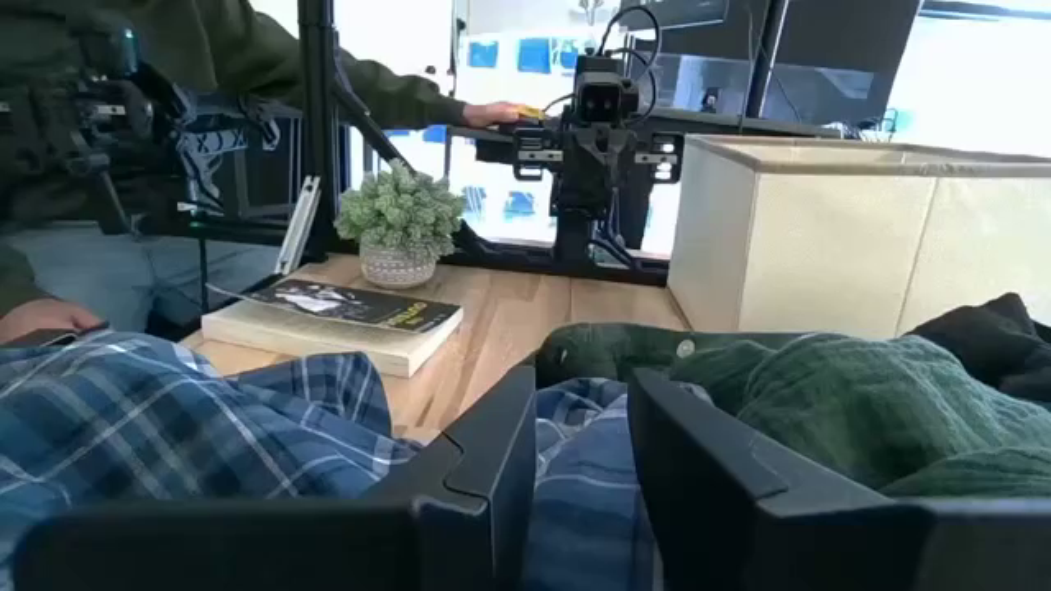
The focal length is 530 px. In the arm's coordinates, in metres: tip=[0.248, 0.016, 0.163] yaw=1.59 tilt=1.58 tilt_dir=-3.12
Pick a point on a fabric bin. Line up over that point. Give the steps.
Fabric bin: at (844, 237)
Spot straight below the gripper: below the image
Gap right in the image: about 0.222 m
Gap up in the image: about 0.285 m
Image right, in the arm's axes = (cos(yaw), sin(yaw)) = (cos(1.59), sin(1.59)) = (-0.019, 1.000)
Image up, in the arm's axes = (-sin(yaw), cos(yaw)) = (-1.000, -0.019)
Move = gap right * image right + gap up * image up = 0.222 * (-0.019, 1.000) + 0.285 * (-1.000, -0.019) = (-0.289, 0.217) m
Goal = tip + move = (0.248, 0.016) + (-0.289, 0.217) = (-0.041, 0.233) m
Length of the move = sqrt((-0.289)^2 + 0.217^2) = 0.361 m
Lined up before moving (within 0.02 m)? 0.361 >= 0.02, so no
